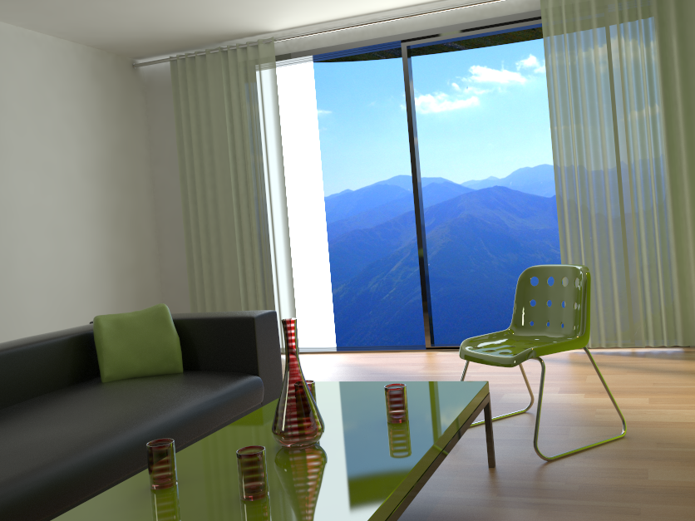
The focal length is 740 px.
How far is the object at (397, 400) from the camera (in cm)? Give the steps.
Opposite edges: (394, 383), (398, 423)
Real size ≈ 13.8 cm
Size in pixels = √((398 - 394)² + (423 - 383)²) = 40 px
Distance = focal length · real size / size in pixels = 740 · 13.8 / 40 = 255.3 cm
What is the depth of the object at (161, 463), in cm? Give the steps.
Opposite edges: (160, 438), (164, 488)
Real size ≈ 14.0 cm
Size in pixels = √((164 - 160)² + (488 - 438)²) = 50 px
Distance = focal length · real size / size in pixels = 740 · 14.0 / 50 = 207.2 cm
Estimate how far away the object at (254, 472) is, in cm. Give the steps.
Opposite edges: (250, 445), (255, 500)
Real size ≈ 14.3 cm
Size in pixels = √((255 - 250)² + (500 - 445)²) = 55 px
Distance = focal length · real size / size in pixels = 740 · 14.3 / 55 = 192.4 cm
